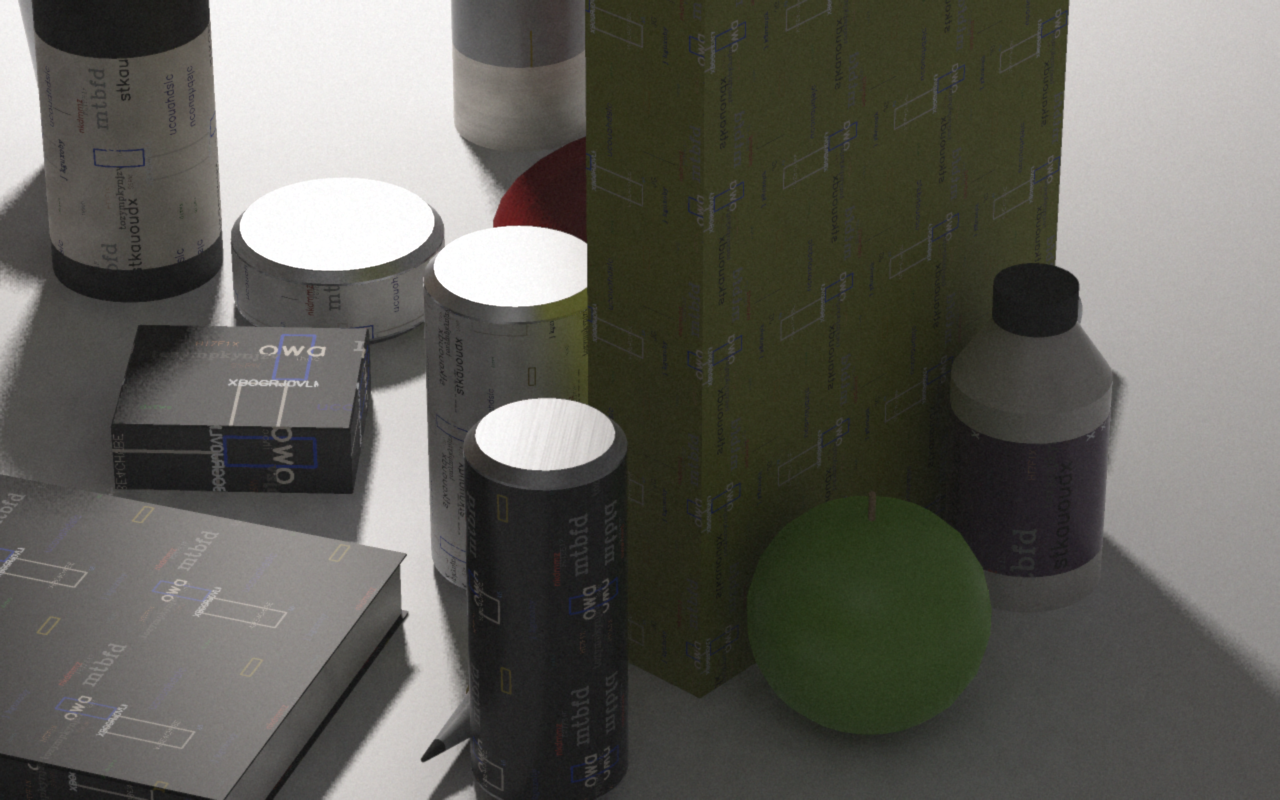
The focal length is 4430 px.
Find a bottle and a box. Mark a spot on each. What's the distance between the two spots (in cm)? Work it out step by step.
Bottle: at (1031, 444), depth: about 154.4 cm
Box: at (242, 409), depth: about 164.6 cm
Offset across the image: about 28.5 cm
Depth offset = 164.6 - 154.4 = 10.2 cm
Straight-line distance = sqrt(offset across the image^2 + depth offset^2) = sqrt(28.5^2 + 10.2^2) = 30.3 cm
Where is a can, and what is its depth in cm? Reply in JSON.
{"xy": [335, 257], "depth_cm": 173.4}
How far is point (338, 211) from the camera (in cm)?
176.7
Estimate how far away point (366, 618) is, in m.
1.545
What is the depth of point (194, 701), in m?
1.488
